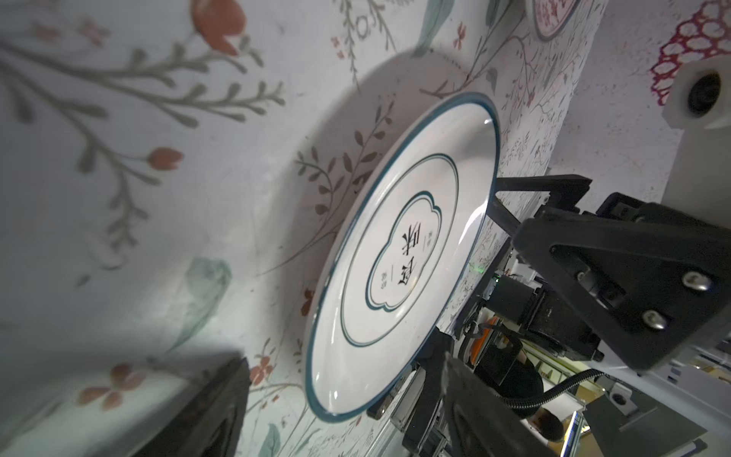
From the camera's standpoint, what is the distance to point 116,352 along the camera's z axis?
64 mm

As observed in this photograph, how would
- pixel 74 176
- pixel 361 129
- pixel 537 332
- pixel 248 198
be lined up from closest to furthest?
1. pixel 74 176
2. pixel 248 198
3. pixel 361 129
4. pixel 537 332

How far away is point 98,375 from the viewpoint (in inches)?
2.49

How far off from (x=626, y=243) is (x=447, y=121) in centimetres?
9.4

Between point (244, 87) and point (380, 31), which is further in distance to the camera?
point (380, 31)

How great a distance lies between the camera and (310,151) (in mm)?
84

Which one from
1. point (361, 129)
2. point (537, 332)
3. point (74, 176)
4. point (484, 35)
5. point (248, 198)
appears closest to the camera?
point (74, 176)

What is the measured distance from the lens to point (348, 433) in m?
0.22

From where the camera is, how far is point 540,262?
0.13 meters

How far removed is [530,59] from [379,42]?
0.631ft

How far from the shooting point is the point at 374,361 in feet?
0.54

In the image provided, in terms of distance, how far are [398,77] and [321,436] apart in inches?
8.28

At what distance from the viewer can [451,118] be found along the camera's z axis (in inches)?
4.60

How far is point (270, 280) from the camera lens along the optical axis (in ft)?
0.30

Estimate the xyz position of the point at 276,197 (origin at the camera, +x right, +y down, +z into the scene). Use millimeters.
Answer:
(-21, -8, 81)

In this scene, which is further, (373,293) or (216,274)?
(373,293)

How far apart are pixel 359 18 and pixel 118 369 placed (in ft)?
0.38

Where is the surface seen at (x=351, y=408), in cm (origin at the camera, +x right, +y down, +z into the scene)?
(0.4, 9.9, 14.8)

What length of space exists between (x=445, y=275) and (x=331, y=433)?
14.3cm

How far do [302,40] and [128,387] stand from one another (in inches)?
3.94

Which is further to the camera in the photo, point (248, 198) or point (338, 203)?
point (338, 203)

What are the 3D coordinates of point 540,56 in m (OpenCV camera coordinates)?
(0.172, -0.138, 0.221)

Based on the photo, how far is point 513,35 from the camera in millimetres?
164
